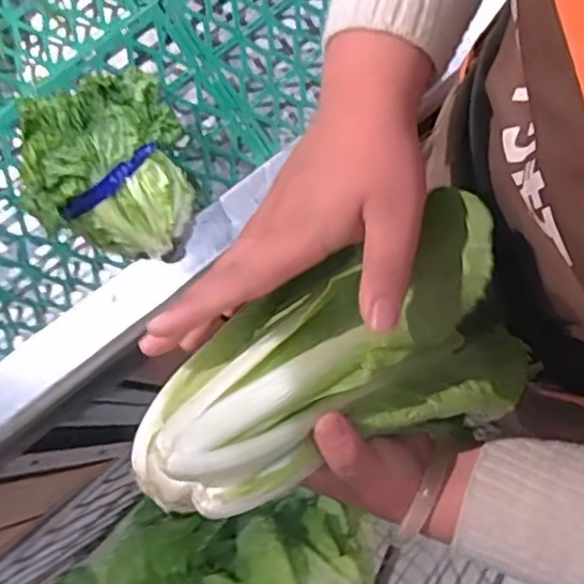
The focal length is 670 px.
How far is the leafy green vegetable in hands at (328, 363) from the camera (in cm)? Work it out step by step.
Opposite edges: (140, 491), (528, 348)
True size ≈ 22.5 cm
Size in the image = √((528 − 140)² + (491 − 348)²) = 414 px
Distance = focal length × true size / size in the image = 670 × 22.5 / 414 = 36.4 cm
